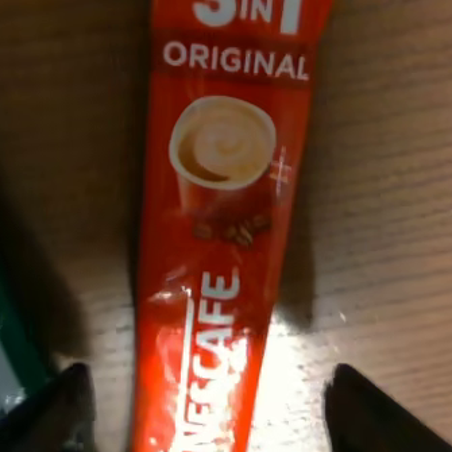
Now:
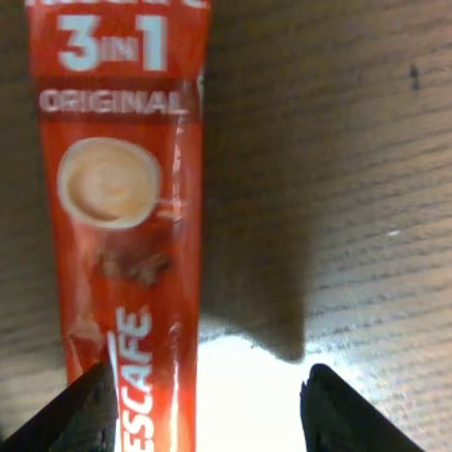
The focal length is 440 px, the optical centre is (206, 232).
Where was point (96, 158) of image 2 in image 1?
[216, 117]
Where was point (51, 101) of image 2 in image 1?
[175, 54]
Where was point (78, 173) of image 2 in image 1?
[194, 131]
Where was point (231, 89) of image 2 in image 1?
[334, 58]
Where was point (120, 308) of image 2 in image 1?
[207, 271]
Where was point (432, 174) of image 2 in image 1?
out of view
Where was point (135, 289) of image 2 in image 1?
[227, 250]
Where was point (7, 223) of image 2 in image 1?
[94, 177]
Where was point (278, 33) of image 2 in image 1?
[387, 5]
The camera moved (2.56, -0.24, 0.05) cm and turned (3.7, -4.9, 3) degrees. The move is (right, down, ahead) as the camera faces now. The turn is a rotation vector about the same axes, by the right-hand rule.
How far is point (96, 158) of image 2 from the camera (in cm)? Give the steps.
Same point in image 1: (216, 117)
Lens distortion: small
With the camera's turn undone = (216, 117) rotated by (-3.7, 4.9, -3) degrees = (248, 145)
Parallax in x = 248 - 96 = 152 px
Pixels from centre = 248 - 206 = 42 px
Depth = (focal length × move right - pixels from centre × move ahead) / parallax = (440 × 2.56 - 42 × 0.05) / 152 = (1126.4 - 2.1) / 152 = 1124.3 / 152 = 7.4 cm
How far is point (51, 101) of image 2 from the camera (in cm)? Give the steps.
Same point in image 1: (175, 54)
Lens distortion: small
With the camera's turn undone = (175, 54) rotated by (-3.7, 4.9, -3) degrees = (205, 88)
Parallax in x = 205 - 51 = 154 px
Pixels from centre = 205 - 206 = -1 px
Depth = (focal length × move right - pixels from centre × move ahead) / parallax = (440 × 2.56 - (-1) × 0.05) / 154 = (1126.4 - (-0.05)) / 154 = 1126.45 / 154 = 7.3 cm
